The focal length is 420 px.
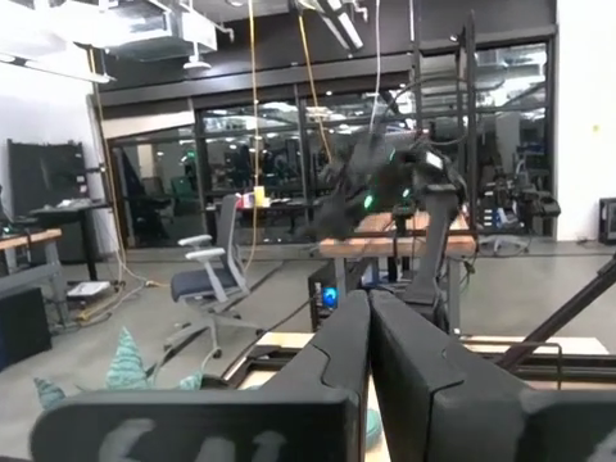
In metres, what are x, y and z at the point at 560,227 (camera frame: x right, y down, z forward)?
(2.833, -0.037, 4.516)

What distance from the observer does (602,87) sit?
162.57 inches

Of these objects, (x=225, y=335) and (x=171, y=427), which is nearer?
(x=171, y=427)

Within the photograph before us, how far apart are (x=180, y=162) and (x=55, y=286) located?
7.348 feet

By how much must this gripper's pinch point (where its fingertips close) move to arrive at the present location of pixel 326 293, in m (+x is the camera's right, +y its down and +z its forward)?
(0.109, 0.388, 2.620)

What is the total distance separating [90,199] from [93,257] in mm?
602

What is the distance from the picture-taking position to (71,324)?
3.496 metres

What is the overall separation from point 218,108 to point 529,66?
3.594 m

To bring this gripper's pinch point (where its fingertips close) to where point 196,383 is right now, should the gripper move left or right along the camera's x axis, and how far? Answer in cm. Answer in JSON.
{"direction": "left", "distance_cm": 14.7}

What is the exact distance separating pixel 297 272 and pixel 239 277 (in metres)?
1.642

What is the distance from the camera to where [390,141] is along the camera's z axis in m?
0.669

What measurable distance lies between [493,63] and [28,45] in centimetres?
475.0

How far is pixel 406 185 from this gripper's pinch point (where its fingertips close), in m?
0.552

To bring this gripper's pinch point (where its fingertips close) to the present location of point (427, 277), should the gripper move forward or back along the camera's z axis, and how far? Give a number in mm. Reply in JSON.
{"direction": "forward", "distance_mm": 671}

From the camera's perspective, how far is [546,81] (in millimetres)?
4458

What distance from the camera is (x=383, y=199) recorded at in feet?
2.110

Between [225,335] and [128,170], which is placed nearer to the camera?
[225,335]

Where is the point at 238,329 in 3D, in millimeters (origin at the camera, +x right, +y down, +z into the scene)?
(-528, 747, 3183)

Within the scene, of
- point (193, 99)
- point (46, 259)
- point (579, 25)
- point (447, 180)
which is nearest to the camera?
point (447, 180)

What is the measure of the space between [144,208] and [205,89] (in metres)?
1.720

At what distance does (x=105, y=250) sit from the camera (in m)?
4.855

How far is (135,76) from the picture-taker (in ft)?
16.839

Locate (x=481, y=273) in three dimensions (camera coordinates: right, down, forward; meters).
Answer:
(1.664, 0.411, 3.891)

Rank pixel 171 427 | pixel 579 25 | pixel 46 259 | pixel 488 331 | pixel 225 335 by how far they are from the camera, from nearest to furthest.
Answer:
pixel 171 427
pixel 488 331
pixel 225 335
pixel 46 259
pixel 579 25

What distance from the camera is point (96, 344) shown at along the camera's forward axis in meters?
3.144

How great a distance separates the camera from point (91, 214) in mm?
4239

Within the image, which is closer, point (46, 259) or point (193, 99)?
point (46, 259)
